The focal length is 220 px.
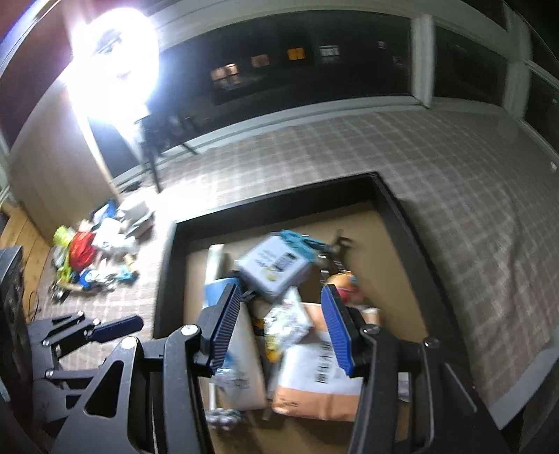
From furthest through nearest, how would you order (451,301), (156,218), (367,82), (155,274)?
(367,82)
(156,218)
(155,274)
(451,301)

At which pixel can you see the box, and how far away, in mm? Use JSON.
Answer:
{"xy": [164, 279], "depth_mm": 243}

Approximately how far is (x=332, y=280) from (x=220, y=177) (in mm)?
327

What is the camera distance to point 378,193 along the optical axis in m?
0.27

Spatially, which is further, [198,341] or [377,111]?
[377,111]

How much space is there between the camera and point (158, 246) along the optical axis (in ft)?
1.14

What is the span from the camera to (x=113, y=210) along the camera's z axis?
41.6 centimetres

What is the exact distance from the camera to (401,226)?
22.1 cm

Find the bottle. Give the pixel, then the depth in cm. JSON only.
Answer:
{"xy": [241, 367], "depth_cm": 17.0}

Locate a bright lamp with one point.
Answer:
[112,59]

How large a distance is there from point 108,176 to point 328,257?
0.57 metres

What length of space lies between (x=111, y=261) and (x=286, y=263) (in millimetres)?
385

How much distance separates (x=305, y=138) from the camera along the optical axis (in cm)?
45.1

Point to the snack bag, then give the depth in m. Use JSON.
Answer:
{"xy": [287, 321], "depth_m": 0.185}

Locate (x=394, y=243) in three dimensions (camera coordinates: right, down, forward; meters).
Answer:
(0.147, 0.013, 0.249)

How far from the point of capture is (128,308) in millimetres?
277

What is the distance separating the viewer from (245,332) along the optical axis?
0.19 metres

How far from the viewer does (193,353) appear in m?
0.07

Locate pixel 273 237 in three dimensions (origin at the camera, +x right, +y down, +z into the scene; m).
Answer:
(-0.008, 0.006, 0.268)

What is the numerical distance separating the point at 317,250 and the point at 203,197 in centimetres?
25.8
